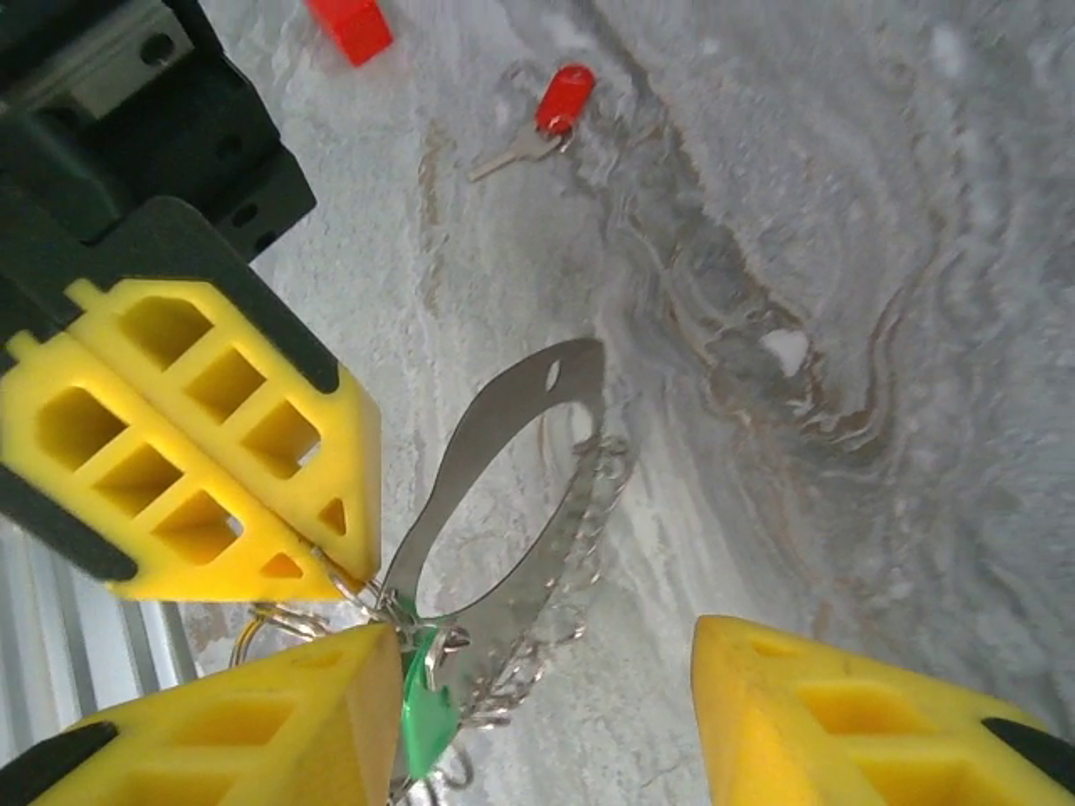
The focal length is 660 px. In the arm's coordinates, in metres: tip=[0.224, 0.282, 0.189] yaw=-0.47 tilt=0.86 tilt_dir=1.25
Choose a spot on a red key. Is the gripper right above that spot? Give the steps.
Red key: pixel (563, 96)
Spot straight below the gripper: (623, 671)
Offset right in the picture ~ -0.012 m
Offset up in the picture ~ 0.283 m
Picture right, in the arm's axes = (cos(yaw), sin(yaw)) = (cos(-0.47), sin(-0.47)) = (0.892, -0.453)
Picture up, in the arm's axes = (-sin(yaw), cos(yaw)) = (0.453, 0.892)
Move = offset right * picture right + offset up * picture up = -0.012 * (0.892, -0.453) + 0.283 * (0.453, 0.892) = (0.117, 0.258) m
Target = tip + move = (0.224, 0.282) + (0.117, 0.258) = (0.341, 0.540) m
Length of the move = sqrt(0.117**2 + 0.258**2) = 0.283 m
Lined up (within 0.02 m)? 0.283 >= 0.02, so no
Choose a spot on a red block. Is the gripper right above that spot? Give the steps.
Red block: pixel (350, 26)
Spot straight below the gripper: (623, 671)
Offset right in the picture ~ -0.131 m
Offset up in the picture ~ 0.347 m
Picture right, in the arm's axes = (cos(yaw), sin(yaw)) = (cos(-0.47), sin(-0.47)) = (0.892, -0.453)
Picture up, in the arm's axes = (-sin(yaw), cos(yaw)) = (0.453, 0.892)
Move = offset right * picture right + offset up * picture up = -0.131 * (0.892, -0.453) + 0.347 * (0.453, 0.892) = (0.040, 0.369) m
Target = tip + move = (0.224, 0.282) + (0.040, 0.369) = (0.264, 0.651) m
Length of the move = sqrt(0.040**2 + 0.369**2) = 0.371 m
Lined up (within 0.02 m)? 0.371 >= 0.02, so no
